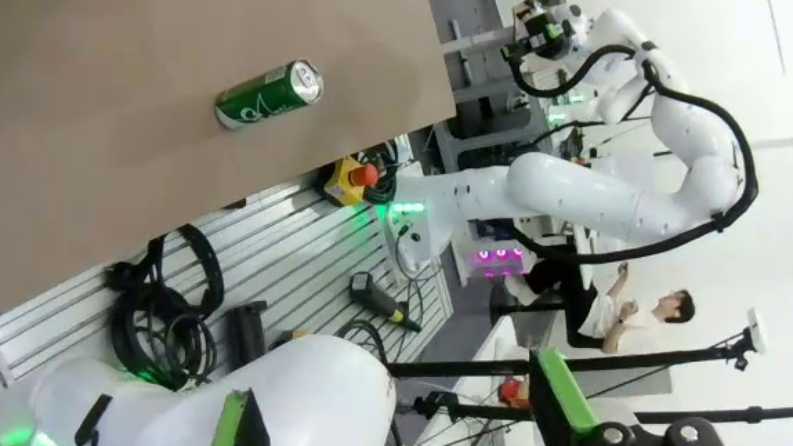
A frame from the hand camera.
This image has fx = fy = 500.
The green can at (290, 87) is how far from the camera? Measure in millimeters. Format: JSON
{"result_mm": 511}

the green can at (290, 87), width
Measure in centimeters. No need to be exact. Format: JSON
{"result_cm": 5}

